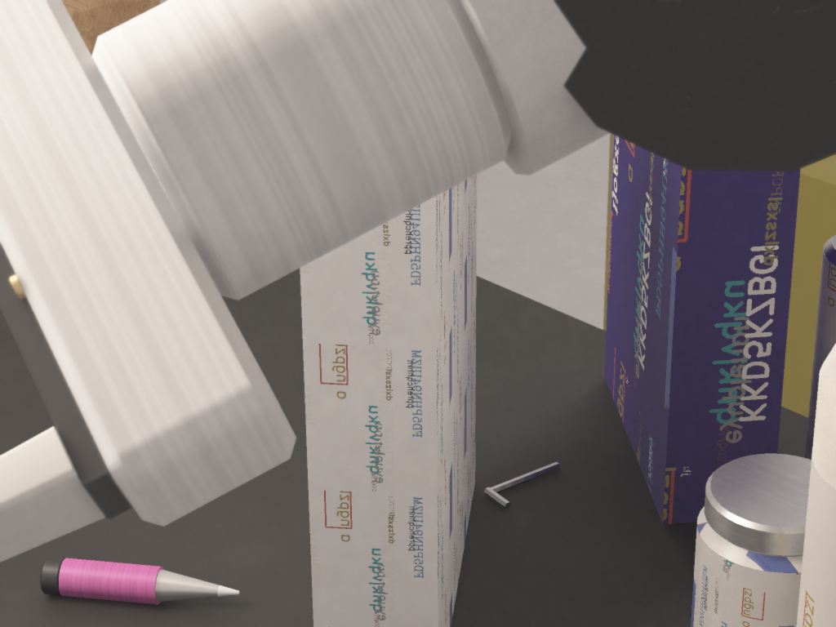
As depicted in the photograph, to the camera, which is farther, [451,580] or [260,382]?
[451,580]

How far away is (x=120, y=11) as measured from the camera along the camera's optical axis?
2.725 meters

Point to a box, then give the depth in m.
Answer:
[696, 317], 1.029 m

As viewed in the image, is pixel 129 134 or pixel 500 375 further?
pixel 500 375

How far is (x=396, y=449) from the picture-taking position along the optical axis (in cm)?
89.8

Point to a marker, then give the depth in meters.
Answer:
(122,582), 1.017 meters

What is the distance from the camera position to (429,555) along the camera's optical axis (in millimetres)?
921

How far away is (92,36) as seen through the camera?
2706 millimetres

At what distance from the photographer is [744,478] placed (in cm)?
94.0

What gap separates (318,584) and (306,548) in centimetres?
13.4

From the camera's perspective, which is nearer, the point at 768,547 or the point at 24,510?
the point at 24,510

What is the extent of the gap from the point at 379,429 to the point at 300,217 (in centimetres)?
47.2

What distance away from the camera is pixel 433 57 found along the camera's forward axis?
0.422 metres

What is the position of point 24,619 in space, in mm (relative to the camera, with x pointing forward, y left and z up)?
(1016, 188, -146)

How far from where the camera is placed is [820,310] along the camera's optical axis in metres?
1.077

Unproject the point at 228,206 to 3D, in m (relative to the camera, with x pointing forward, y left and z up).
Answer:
(0.420, 0.037, 0.021)

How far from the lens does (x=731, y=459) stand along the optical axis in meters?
1.069

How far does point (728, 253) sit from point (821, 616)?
0.218m

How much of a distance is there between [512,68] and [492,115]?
0.54 inches
